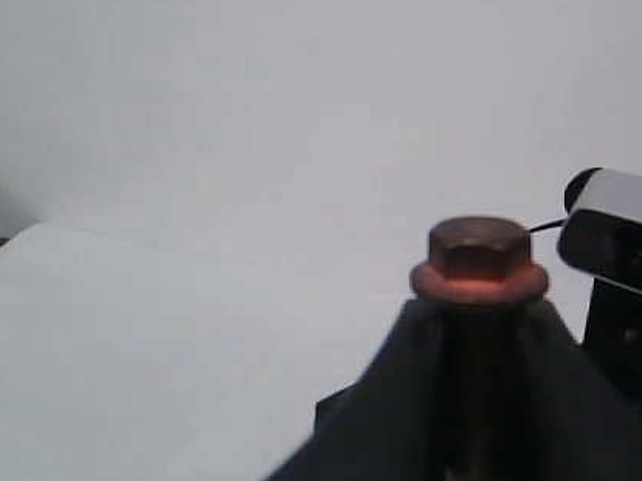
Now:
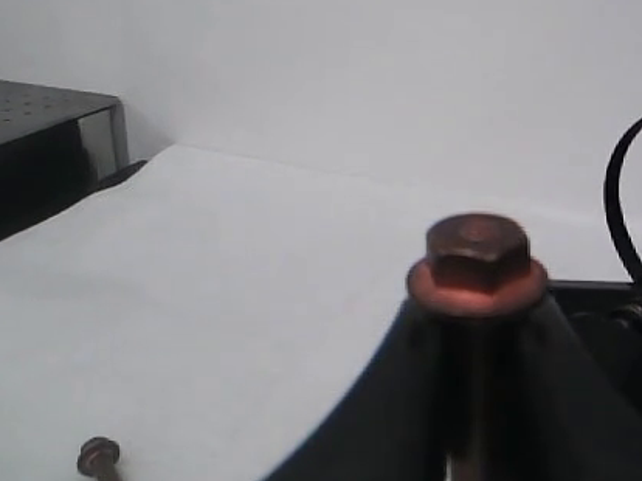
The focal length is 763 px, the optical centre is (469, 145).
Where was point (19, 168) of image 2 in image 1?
out of view
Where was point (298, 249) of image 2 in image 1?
[167, 339]
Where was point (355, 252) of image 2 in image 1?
[227, 343]
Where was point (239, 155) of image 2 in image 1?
[111, 237]
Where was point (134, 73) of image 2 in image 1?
[4, 146]
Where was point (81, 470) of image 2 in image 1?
out of view
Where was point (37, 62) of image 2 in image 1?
out of view
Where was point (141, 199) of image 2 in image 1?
[0, 280]
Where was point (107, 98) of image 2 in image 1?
out of view
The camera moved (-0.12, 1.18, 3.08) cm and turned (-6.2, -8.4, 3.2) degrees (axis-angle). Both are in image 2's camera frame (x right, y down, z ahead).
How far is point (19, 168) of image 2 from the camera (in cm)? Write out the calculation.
Match in image 1: out of view, so can't triangulate
Estimated depth ≈ 67.6 cm
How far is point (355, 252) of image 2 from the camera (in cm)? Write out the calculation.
Match in image 1: (227, 343)
Lens distortion: small
With the camera's turn undone = (227, 343) rotated by (6.2, 8.4, -3.2) degrees = (358, 261)
Shift in y = 261 − 252 = 9 px, too small to triangulate
Estimated depth ≈ 58.9 cm
